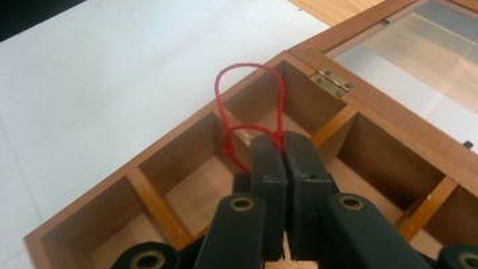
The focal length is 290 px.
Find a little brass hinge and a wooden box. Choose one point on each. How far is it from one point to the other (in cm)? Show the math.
Little brass hinge: at (331, 81), depth ~ 19.0 cm
Wooden box: at (451, 200), depth ~ 15.6 cm
Difference across the image ~ 9.0 cm
Depth difference = 19.0 - 15.6 = 3.4 cm
Distance = sqrt(difference across the image**2 + depth difference**2) = sqrt(9.0**2 + 3.4**2) = 9.6 cm
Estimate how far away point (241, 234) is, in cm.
6.1
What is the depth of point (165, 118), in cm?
25.2
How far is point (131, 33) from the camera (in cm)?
31.2
